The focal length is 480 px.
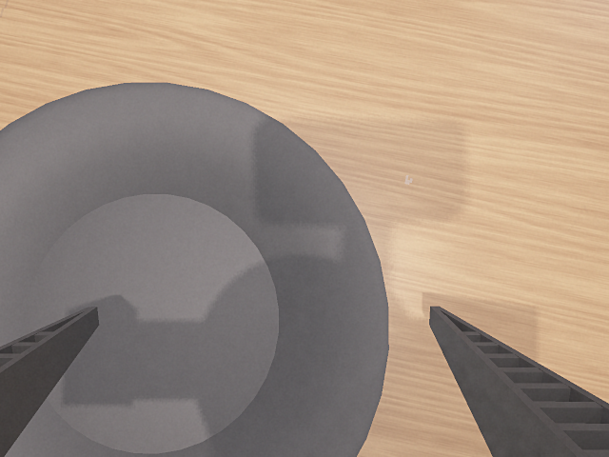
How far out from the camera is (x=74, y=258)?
5.95 inches

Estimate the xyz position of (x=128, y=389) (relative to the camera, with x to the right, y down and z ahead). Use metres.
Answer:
(-0.054, 0.050, 0.147)

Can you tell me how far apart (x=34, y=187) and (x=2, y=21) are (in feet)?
0.213

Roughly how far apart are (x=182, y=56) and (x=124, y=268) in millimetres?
74

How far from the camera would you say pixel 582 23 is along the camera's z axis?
0.164 m

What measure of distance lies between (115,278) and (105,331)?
0.055 feet

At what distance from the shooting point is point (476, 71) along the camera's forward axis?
0.162m

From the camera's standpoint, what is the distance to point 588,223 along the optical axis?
0.157m

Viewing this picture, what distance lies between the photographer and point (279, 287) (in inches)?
5.89

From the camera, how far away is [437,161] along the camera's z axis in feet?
0.521

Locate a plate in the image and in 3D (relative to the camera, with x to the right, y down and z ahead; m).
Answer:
[172,274], at (-0.042, 0.015, 0.151)

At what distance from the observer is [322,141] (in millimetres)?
159

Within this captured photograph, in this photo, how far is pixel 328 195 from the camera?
141 mm

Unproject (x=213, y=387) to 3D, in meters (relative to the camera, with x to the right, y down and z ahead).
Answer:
(-0.028, 0.049, 0.147)

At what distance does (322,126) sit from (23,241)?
0.102 m
